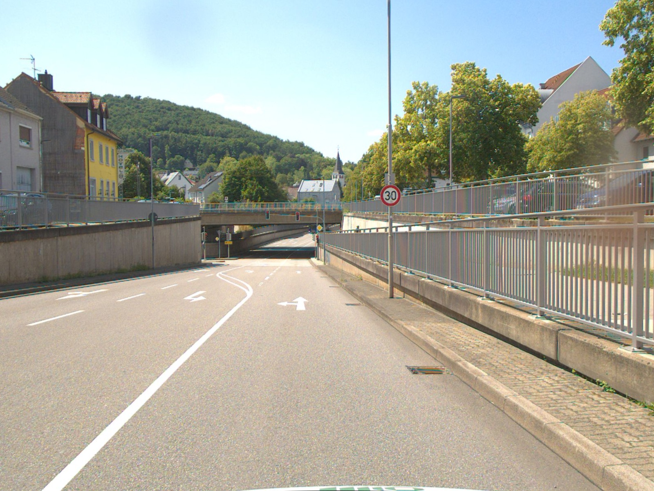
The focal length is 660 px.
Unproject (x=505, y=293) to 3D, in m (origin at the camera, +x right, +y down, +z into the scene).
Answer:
(2.73, 0.69, 10.07)

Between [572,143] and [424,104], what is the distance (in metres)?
13.0

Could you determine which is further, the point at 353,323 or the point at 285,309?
the point at 285,309

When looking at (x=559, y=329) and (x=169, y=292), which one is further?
(x=169, y=292)

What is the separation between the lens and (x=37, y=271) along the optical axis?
80.4 ft

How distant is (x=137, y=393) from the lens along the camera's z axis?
692cm

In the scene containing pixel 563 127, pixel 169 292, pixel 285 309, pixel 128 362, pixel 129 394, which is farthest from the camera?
pixel 563 127

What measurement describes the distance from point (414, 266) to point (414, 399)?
36.0ft

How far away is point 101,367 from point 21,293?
13.7 m

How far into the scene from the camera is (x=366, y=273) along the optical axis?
28841 mm

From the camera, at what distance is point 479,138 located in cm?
3120

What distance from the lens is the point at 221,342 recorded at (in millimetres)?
10777

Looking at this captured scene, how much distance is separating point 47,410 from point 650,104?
18.6m

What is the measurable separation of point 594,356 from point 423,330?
475 centimetres

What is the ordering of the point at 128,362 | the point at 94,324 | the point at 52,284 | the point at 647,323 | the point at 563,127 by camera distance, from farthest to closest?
the point at 563,127, the point at 52,284, the point at 94,324, the point at 128,362, the point at 647,323

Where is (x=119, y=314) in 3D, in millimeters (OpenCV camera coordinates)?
(-4731, 1484, 15112)

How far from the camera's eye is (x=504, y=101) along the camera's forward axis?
3146 centimetres

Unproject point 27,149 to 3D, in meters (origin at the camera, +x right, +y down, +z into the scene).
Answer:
(-19.29, -5.89, 42.72)

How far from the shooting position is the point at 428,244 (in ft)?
51.4

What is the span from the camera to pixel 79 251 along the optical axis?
96.1 feet

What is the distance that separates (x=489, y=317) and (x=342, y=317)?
17.0 ft

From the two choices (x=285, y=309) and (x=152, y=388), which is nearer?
(x=152, y=388)

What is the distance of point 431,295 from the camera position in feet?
48.1
